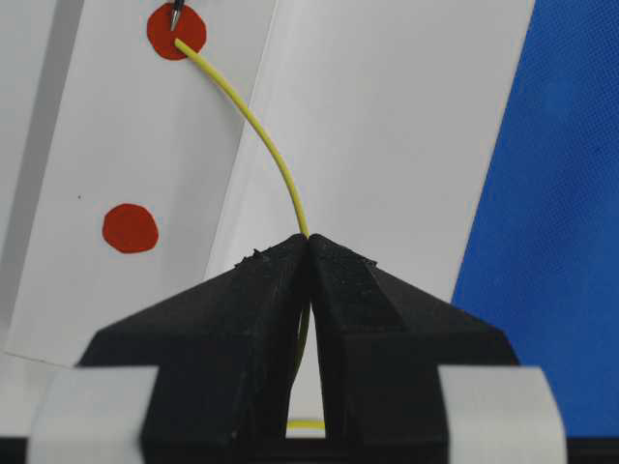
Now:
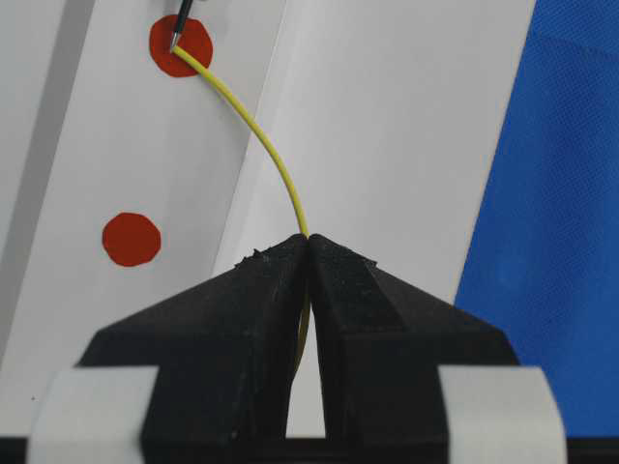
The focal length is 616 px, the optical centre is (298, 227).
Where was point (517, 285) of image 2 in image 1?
[562, 112]
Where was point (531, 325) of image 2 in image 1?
[575, 154]
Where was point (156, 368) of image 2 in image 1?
on the gripper
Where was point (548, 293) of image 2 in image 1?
[593, 121]
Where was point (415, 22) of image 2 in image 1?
out of view
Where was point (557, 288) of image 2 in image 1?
[602, 116]
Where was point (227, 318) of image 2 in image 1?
on the gripper
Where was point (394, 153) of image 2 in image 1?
out of view
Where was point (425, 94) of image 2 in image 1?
out of view
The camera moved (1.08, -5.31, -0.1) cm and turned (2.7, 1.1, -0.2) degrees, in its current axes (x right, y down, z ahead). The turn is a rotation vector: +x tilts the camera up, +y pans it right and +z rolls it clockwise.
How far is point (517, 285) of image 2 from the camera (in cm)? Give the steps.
Match in image 1: (562, 112)
Lens distortion: small
Corrected for the turn = (562, 112) rotated by (-2.7, -1.1, 0.2) degrees = (547, 143)
Shift in y = 143 - 285 = -142 px
Pixels from centre = 143 - 227 = -84 px
Depth = (focal length * move down - pixels from centre * move ahead) / shift = (616 * (-5.31) - (-84) * (-0.1)) / (-142) = (-3270.96 - 8.4) / (-142) = -3279.36 / (-142) = 23.1 cm
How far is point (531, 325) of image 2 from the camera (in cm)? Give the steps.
Match in image 1: (575, 154)
Lens distortion: small
Corrected for the turn = (575, 154) rotated by (-2.7, -1.1, 0.2) degrees = (560, 185)
Shift in y = 185 - 325 = -140 px
Pixels from centre = 185 - 227 = -42 px
Depth = (focal length * move down - pixels from centre * move ahead) / shift = (616 * (-5.31) - (-42) * (-0.1)) / (-140) = (-3270.96 - 4.2) / (-140) = -3275.16 / (-140) = 23.4 cm
